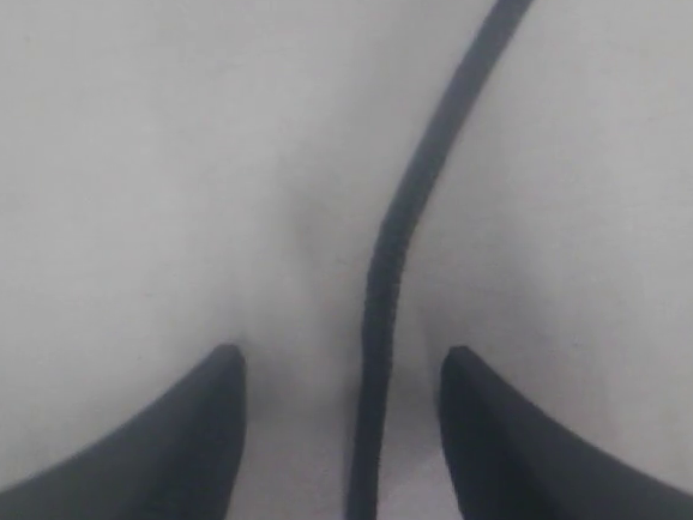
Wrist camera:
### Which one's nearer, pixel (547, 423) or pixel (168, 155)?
Pixel (547, 423)

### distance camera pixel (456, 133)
~4.9 inches

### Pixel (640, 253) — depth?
~4.9 inches

